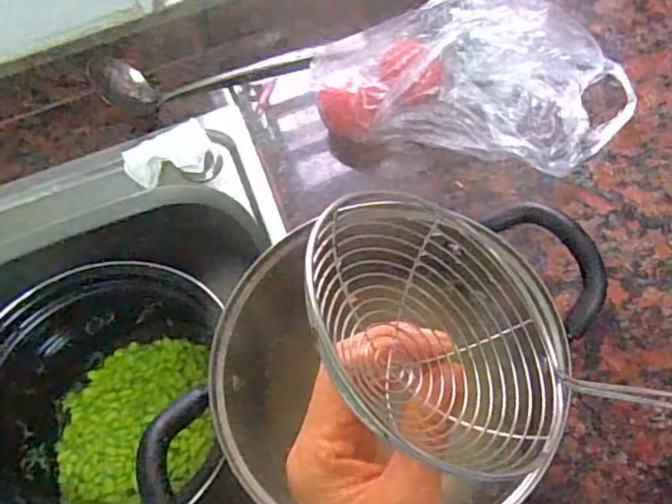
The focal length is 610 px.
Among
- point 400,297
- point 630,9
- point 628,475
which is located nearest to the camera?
point 400,297

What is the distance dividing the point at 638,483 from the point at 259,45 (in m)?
0.540

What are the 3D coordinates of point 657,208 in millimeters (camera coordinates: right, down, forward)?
(286, -39, 504)

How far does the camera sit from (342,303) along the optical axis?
0.216 metres

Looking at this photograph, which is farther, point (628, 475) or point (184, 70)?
point (184, 70)

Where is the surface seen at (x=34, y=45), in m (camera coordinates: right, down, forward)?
(-0.270, -0.188, 0.615)

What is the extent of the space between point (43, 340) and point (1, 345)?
0.033 meters

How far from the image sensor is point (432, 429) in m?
0.206

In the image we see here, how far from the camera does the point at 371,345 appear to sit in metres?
0.221

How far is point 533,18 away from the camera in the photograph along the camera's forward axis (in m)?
0.514

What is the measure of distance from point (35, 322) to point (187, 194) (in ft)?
0.574

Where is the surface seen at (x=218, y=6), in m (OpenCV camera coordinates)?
(-0.111, -0.240, 0.632)

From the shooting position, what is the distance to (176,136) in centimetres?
60.0

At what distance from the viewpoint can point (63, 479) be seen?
0.591 m

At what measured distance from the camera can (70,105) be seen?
63.5cm

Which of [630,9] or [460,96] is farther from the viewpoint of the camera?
[630,9]

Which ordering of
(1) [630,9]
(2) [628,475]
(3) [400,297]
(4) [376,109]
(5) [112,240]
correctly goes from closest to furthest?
1. (3) [400,297]
2. (2) [628,475]
3. (4) [376,109]
4. (1) [630,9]
5. (5) [112,240]

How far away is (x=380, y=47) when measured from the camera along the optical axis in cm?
55.8

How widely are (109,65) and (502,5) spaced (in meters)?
0.373

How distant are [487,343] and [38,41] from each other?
21.66 inches

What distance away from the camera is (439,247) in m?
0.242

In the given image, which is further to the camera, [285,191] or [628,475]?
[285,191]

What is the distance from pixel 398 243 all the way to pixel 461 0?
14.36 inches
